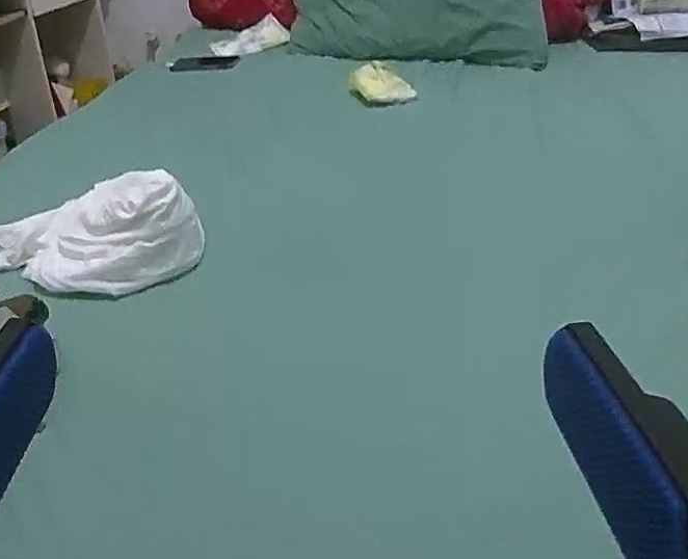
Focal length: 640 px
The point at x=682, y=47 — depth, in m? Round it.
roughly 1.19 metres
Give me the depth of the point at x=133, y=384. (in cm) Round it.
roughly 57 centimetres
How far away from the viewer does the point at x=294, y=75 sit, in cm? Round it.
roughly 130 centimetres
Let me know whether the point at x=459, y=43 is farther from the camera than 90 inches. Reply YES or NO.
NO
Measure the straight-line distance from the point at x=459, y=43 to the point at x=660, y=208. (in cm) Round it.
roughly 66 centimetres
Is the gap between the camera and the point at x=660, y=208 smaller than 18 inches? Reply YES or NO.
NO
